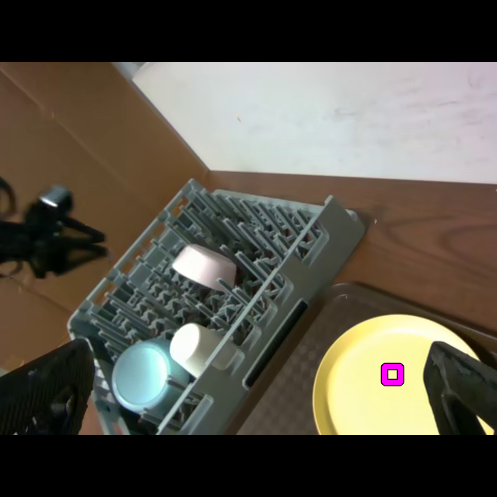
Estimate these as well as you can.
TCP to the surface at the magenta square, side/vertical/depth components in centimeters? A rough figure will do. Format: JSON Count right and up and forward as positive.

{"right_cm": 16, "up_cm": -22, "forward_cm": 22}

